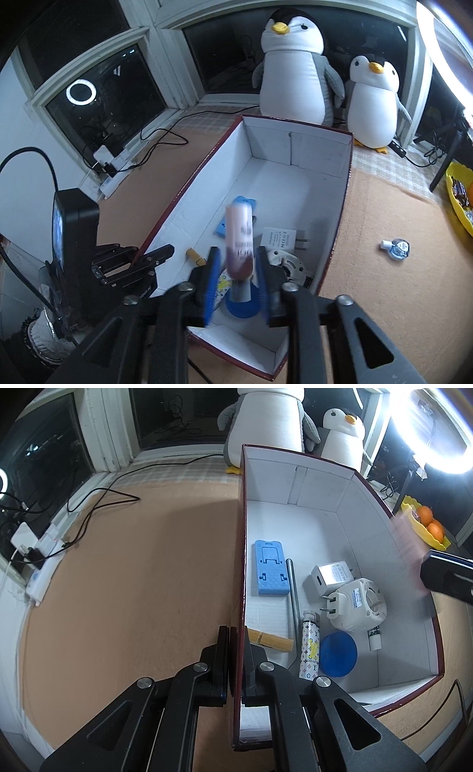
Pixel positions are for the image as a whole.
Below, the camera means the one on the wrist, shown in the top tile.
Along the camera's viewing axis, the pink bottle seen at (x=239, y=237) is 4.7in out.
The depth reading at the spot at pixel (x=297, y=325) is 2.2in.
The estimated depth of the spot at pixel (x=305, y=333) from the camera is 2.0in.
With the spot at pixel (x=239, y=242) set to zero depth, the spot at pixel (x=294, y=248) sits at 5.4in.
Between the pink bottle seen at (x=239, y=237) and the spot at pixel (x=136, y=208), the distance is 13.8in.
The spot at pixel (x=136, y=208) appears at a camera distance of 14.9in.
